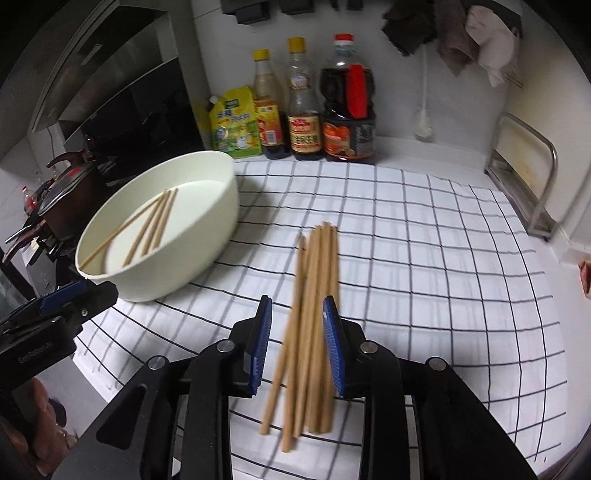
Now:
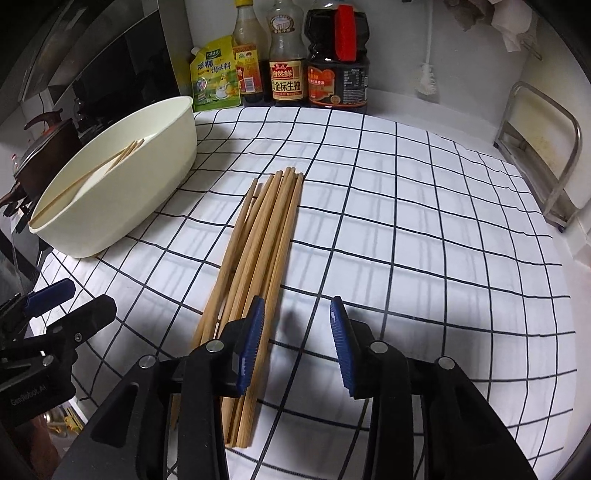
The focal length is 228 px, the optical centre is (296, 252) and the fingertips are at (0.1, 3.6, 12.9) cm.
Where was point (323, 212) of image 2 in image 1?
[358, 259]
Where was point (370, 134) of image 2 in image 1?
[382, 185]
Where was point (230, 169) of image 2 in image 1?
[273, 222]
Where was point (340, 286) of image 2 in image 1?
[378, 314]
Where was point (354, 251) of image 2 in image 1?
[384, 286]
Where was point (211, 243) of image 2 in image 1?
[275, 288]
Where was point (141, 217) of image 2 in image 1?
[203, 266]
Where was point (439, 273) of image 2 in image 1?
[444, 295]
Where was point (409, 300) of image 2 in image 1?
[425, 318]
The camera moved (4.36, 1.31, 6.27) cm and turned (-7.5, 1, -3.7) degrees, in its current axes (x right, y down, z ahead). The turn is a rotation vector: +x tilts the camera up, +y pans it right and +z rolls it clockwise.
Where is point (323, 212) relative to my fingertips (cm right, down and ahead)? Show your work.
Same point in image 1: (358, 259)
Lens distortion: small
Without the rotation = (358, 259) rotated by (7.5, -1, 3.7) degrees = (354, 233)
Disparity in x = 354 - 323 = 31 px
Pixels from centre = 354 - 296 = 58 px
Depth = (focal length × move right - pixels from centre × move ahead) / disparity = (228 × 4.36 - 58 × 6.27) / 31 = (994.08 - 363.66) / 31 = 630.42 / 31 = 20.3 cm
Right of the camera = (x - centre x) × depth / focal length = (323 - 296) × 20.3 / 228 = 2.4 cm
Down from the camera = (y - centre y) × depth / focal length = (212 - 252) × 20.3 / 228 = -3.6 cm
From the fingertips = (right, down, depth) - fingertips = (2.4, -3.6, 20.3) - (0.1, 3.6, 12.9) = (2.3, -7.2, 7.4) cm
Between the fingers? no
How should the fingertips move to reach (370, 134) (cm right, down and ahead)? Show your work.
Same point in image 1: (382, 185)
Lens distortion: too large to triangulate
Depth ≈ 25.9 cm
Right of the camera ≈ 9.6 cm
Down from the camera ≈ -15.4 cm
From the fingertips = (right, down, depth) - fingertips = (9.6, -15.4, 25.9) - (0.1, 3.6, 12.9) = (9.5, -19.0, 13.0) cm
Between the fingers? no
